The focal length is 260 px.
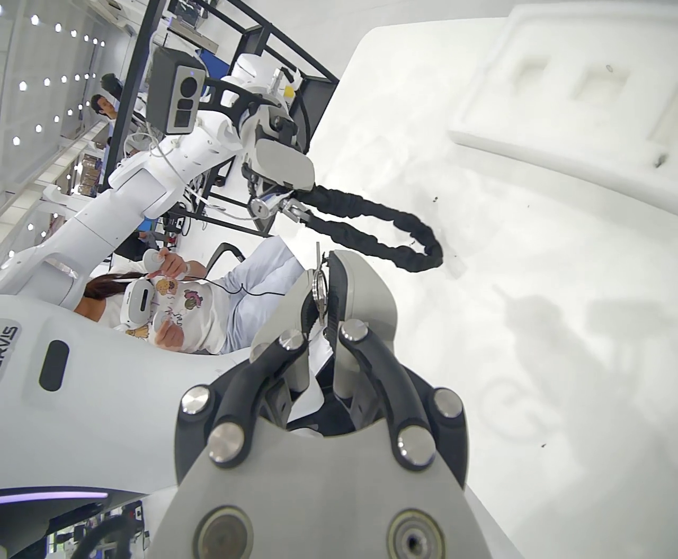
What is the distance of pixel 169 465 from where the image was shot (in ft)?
1.061

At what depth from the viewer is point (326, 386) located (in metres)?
0.904

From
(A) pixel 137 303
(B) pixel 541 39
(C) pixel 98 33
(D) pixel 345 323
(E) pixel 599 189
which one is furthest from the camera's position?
(C) pixel 98 33

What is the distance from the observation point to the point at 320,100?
1.105m

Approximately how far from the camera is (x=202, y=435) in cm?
6.2

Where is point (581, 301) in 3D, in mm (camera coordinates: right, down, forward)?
(289, 38, 269)

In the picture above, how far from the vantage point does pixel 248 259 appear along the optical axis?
3.454ft

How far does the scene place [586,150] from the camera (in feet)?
0.845

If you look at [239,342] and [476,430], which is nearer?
[476,430]

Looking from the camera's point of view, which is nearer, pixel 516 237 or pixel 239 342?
pixel 516 237

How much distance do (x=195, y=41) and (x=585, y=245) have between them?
666.9 centimetres

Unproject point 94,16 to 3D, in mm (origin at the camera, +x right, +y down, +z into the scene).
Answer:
(-4384, -4726, 4083)

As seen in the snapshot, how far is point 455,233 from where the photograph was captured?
0.392 m

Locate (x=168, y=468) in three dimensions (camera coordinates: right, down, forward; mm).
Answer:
(-217, 270, 322)

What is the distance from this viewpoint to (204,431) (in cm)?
6.3

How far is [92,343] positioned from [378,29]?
0.856 metres

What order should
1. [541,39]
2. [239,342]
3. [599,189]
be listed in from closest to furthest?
[599,189], [541,39], [239,342]

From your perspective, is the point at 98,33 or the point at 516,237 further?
the point at 98,33

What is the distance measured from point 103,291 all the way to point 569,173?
3.882 feet

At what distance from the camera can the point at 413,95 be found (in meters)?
0.489

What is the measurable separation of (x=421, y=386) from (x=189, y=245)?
4.446 m

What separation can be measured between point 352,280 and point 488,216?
353 mm

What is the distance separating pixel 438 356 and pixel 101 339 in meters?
0.493
